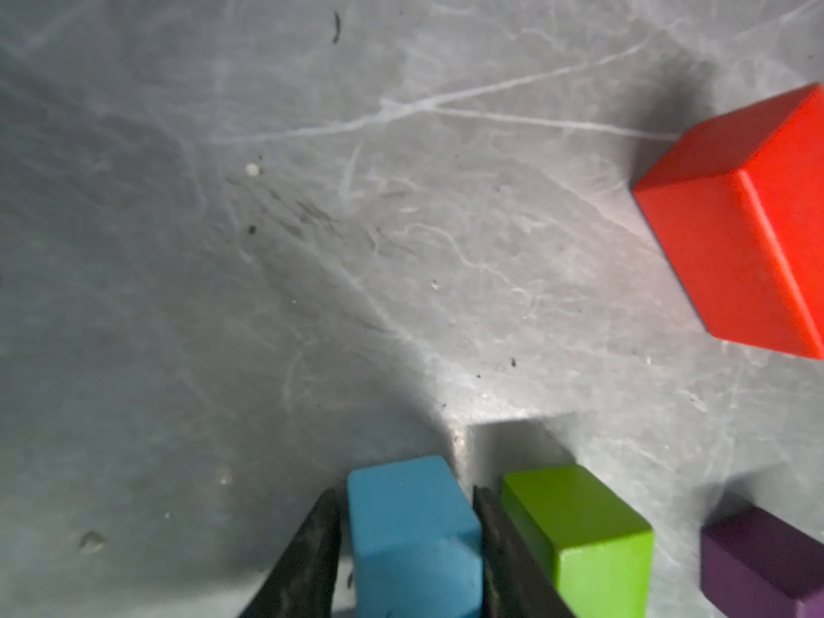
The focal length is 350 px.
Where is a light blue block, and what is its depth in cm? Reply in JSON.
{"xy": [413, 518], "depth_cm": 7.8}
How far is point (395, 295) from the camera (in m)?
0.093
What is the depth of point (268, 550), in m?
0.094
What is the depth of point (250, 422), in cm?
8.9
